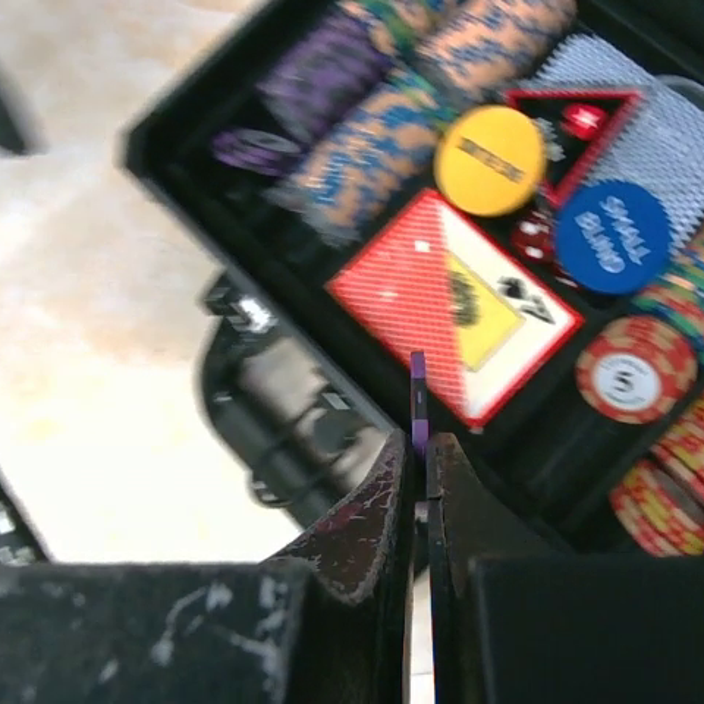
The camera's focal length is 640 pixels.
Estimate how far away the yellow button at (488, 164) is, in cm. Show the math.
Physical span ≈ 4.8 cm
Endpoints: (464, 209), (518, 112)
Span in pixels = √((518 − 464)² + (209 − 112)²) = 111 px
Depth = focal length × physical span / span in pixels = 640 × 4.8 / 111 = 27.7 cm
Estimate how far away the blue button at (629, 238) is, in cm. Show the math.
Physical span ≈ 4.7 cm
Endpoints: (556, 238), (671, 238)
Span in pixels = 671 − 556 = 115 px
Depth = focal length × physical span / span in pixels = 640 × 4.7 / 115 = 26.2 cm
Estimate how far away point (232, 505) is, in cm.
29.4
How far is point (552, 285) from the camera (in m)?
0.28
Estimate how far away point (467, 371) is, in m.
0.27
